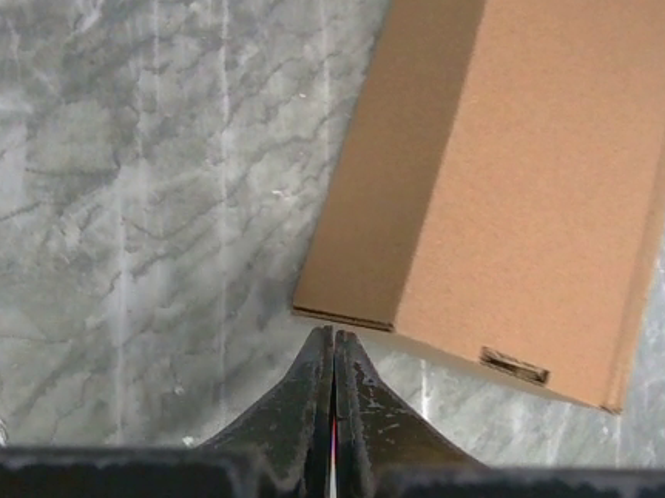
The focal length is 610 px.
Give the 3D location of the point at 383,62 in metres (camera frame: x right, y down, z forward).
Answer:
(0.016, -0.057, 0.187)

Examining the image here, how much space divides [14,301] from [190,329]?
45 mm

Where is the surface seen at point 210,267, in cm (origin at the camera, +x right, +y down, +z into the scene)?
(-3.4, 0.5, 17.1)

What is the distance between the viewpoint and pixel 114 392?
6.16 inches

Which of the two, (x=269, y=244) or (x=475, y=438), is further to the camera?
(x=475, y=438)

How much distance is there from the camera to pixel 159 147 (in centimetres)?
16.2

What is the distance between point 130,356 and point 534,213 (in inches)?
4.57

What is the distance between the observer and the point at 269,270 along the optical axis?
0.593ft

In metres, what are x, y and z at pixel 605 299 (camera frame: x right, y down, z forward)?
(0.086, 0.016, 0.187)

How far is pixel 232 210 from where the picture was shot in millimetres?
174

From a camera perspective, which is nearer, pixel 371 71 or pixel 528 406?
pixel 371 71

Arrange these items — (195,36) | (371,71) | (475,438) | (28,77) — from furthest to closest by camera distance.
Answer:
1. (475,438)
2. (371,71)
3. (195,36)
4. (28,77)

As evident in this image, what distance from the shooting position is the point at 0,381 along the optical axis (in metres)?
0.142

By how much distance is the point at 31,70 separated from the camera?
0.476 ft

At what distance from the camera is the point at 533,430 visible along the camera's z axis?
250 mm

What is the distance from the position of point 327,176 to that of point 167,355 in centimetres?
7.3

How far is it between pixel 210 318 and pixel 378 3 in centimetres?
11.6

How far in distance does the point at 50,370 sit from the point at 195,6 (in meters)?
0.103

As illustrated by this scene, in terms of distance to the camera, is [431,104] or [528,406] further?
[528,406]

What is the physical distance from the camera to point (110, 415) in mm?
156

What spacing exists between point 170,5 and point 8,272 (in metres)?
0.081

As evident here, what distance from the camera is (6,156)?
5.60 inches

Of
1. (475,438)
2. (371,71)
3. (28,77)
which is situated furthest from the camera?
(475,438)
